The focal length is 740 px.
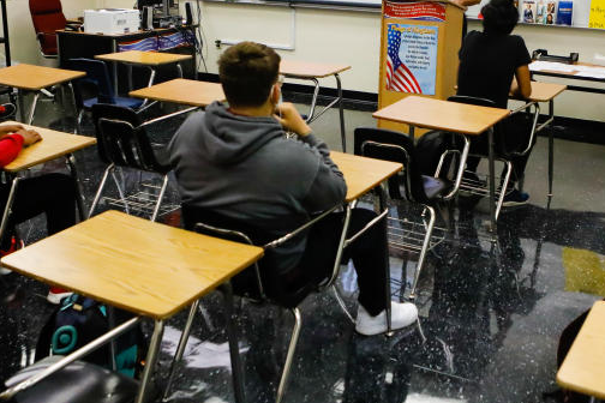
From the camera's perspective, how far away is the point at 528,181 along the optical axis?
5064 millimetres

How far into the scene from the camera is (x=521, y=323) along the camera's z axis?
3.19 meters

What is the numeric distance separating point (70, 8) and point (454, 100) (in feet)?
19.0

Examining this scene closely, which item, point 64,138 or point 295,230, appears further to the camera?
point 64,138

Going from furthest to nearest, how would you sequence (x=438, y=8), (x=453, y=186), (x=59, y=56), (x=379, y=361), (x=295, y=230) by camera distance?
(x=59, y=56), (x=438, y=8), (x=453, y=186), (x=379, y=361), (x=295, y=230)

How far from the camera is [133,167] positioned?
3.89 m

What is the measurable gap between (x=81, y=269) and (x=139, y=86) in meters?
5.58

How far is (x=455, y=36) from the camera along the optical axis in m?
5.47

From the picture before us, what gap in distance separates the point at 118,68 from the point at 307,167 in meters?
5.00

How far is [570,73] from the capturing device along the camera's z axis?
17.7ft

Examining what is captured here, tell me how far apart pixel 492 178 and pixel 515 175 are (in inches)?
32.6

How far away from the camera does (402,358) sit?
115 inches

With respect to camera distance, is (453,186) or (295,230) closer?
(295,230)

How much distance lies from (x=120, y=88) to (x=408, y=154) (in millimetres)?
4312

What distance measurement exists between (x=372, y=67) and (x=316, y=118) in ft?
3.32

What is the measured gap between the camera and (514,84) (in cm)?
465

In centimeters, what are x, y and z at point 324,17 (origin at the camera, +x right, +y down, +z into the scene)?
(23, -188, 739)

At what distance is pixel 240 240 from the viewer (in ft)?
7.66

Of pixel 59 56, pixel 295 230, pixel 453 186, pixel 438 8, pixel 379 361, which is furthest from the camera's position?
pixel 59 56

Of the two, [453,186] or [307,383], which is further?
[453,186]

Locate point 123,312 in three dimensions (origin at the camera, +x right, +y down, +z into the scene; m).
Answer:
(-0.60, 0.37, 2.53)

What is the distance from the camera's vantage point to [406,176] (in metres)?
3.42

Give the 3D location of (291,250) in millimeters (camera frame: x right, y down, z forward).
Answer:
(-36, 156, 2434)
